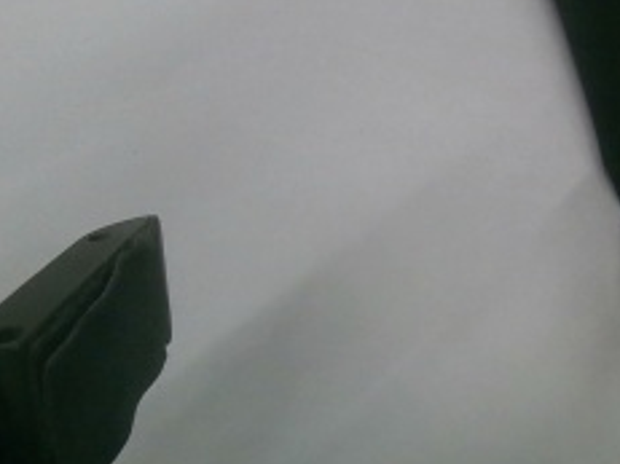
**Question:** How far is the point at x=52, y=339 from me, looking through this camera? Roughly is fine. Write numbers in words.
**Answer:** Sixty-eight millimetres

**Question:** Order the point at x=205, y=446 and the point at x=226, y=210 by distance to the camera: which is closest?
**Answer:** The point at x=205, y=446

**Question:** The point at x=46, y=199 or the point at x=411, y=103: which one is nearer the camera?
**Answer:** The point at x=46, y=199

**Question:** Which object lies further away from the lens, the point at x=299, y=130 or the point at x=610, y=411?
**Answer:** The point at x=299, y=130

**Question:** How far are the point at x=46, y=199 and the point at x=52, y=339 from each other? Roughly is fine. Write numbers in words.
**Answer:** Ninety-four millimetres

